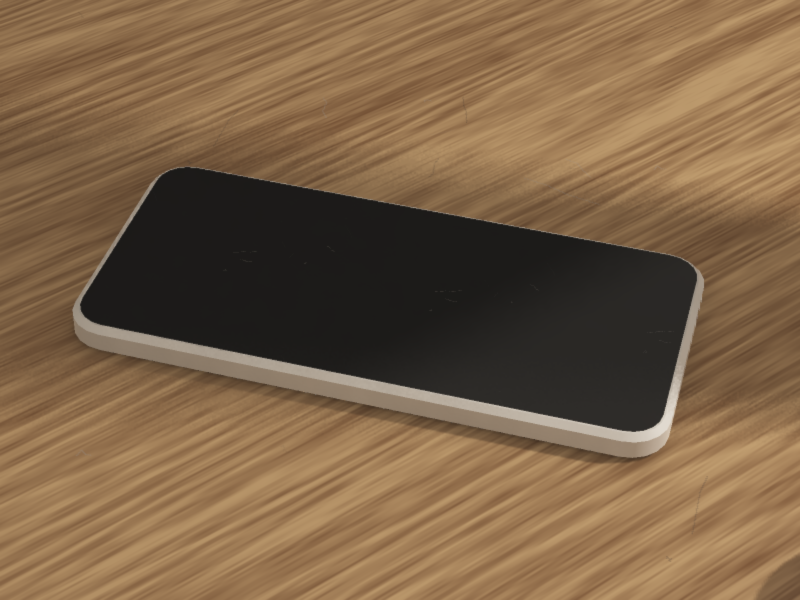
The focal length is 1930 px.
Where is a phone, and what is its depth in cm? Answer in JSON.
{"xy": [399, 309], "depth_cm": 48.5}
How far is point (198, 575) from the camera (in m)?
0.426
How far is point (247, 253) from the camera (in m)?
0.501
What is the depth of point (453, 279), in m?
0.495
